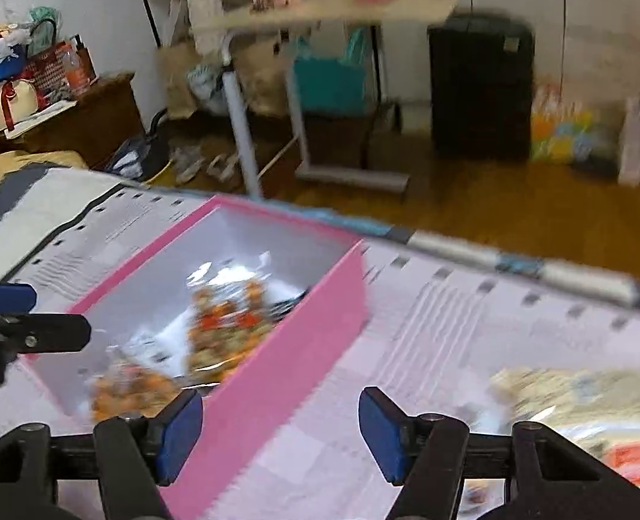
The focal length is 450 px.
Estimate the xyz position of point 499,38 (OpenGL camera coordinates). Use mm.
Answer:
(569, 700, -1206)

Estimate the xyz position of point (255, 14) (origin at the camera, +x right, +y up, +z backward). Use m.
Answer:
(-0.143, 0.599, -0.963)

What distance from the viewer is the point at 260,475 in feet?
1.136

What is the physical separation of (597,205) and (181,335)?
1.392m

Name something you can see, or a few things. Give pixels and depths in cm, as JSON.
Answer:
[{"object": "pale snack bag", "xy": [586, 410], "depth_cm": 30.4}]

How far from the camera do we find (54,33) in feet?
3.895

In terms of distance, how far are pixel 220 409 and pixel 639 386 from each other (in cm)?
35.7

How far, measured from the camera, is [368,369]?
42.1 centimetres

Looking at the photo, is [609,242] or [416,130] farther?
[416,130]

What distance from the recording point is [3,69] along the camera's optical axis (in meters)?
0.992

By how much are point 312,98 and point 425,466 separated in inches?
60.22

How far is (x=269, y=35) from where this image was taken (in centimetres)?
146.8

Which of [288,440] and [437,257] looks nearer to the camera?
[288,440]

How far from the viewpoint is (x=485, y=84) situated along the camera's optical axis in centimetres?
133.6

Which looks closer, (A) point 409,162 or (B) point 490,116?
(B) point 490,116

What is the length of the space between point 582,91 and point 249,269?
1522mm

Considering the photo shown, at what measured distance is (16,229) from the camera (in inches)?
29.48

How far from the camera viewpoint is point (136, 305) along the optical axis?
45.5cm
